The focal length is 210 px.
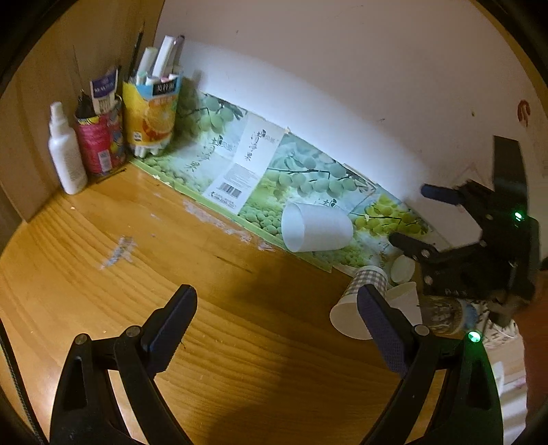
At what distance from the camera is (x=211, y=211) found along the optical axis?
270 millimetres

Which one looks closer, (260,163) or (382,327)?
(382,327)

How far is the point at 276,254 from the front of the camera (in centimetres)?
27.3

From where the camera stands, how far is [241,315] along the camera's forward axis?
8.42 inches

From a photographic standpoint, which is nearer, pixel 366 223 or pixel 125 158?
pixel 125 158

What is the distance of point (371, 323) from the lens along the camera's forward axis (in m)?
0.09

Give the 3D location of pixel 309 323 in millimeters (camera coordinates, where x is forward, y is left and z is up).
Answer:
(237, -42, -116)

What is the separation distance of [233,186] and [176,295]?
0.24m

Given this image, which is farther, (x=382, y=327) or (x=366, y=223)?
(x=366, y=223)

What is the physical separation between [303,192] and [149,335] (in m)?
0.31

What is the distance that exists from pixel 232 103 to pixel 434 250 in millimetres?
304

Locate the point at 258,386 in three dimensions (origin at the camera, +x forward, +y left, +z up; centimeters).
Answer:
(17.5, 1.6, -16.5)

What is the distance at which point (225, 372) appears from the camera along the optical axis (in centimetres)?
17.3

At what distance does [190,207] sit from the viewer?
261 mm

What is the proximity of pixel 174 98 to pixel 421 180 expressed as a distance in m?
0.37

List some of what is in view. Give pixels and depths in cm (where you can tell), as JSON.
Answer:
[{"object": "checkered cup", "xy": [349, 315], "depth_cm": 22.5}, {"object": "red can", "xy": [99, 140]}, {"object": "wooden side panel", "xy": [41, 86]}, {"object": "white wall", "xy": [343, 86], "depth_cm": 20.2}, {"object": "white paper cup", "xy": [317, 228], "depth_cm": 25.5}, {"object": "white spray bottle", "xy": [65, 151]}]

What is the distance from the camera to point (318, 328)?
9.36 inches

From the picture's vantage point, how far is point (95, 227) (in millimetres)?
189
